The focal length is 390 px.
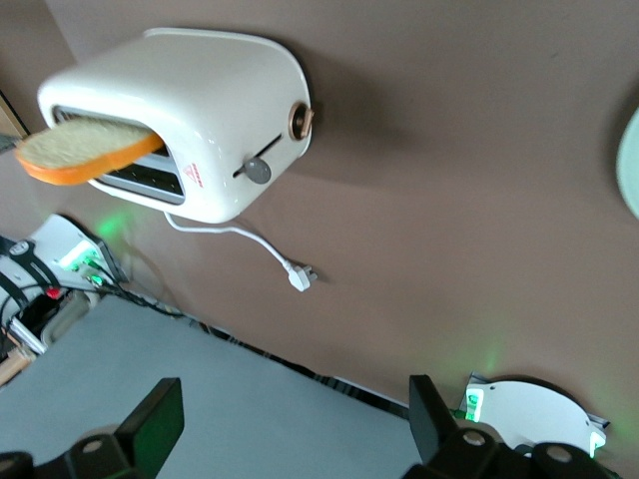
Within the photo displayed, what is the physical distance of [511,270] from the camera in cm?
44.4

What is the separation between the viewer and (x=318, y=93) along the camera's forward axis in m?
0.410

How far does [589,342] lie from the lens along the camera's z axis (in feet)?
1.509

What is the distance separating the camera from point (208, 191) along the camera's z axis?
1.082 feet

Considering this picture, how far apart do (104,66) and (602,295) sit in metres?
0.555

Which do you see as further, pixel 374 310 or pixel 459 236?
pixel 374 310

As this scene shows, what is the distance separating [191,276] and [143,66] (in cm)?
55.4

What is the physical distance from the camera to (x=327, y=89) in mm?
402

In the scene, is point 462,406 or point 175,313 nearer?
point 462,406

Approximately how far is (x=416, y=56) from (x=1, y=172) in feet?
3.469

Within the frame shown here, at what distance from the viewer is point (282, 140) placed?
1.230 ft

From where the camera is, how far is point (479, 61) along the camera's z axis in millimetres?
321

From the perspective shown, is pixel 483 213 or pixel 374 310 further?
pixel 374 310

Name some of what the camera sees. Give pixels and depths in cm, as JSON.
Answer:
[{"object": "toaster", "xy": [215, 95], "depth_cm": 31.0}]

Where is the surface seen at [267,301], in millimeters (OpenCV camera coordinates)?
(-111, 120, 750)

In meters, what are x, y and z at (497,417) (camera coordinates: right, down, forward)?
(0.249, 0.254, 0.546)

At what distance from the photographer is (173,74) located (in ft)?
1.069

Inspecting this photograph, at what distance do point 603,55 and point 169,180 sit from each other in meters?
0.376
